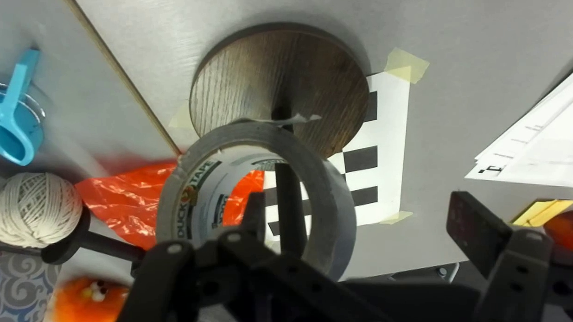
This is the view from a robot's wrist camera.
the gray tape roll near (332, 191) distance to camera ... 6.3 inches
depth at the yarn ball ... 12.9 inches
